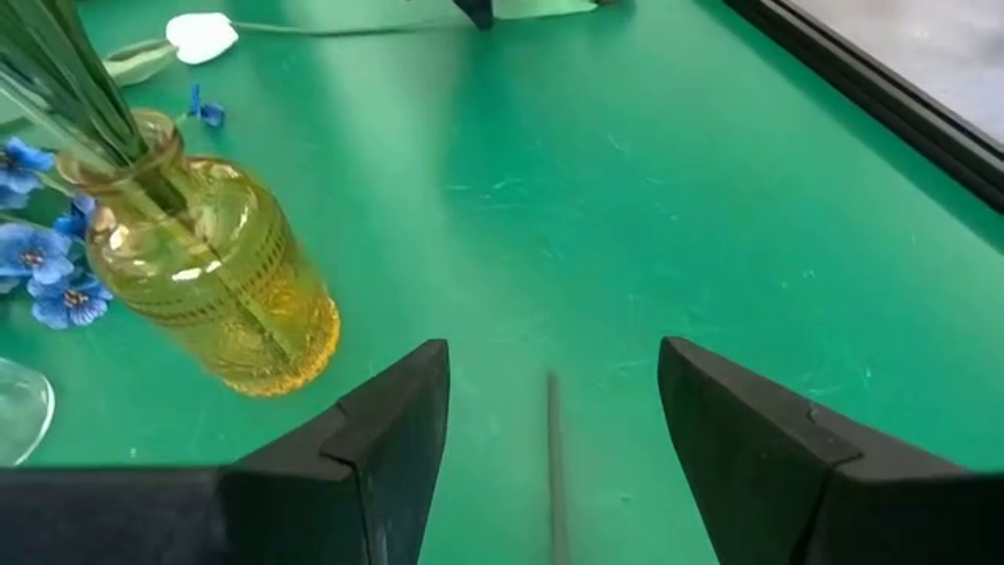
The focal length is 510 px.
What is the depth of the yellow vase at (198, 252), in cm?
17.6
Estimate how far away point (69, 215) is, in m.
0.272
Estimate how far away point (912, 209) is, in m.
0.283
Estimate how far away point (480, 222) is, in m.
0.289
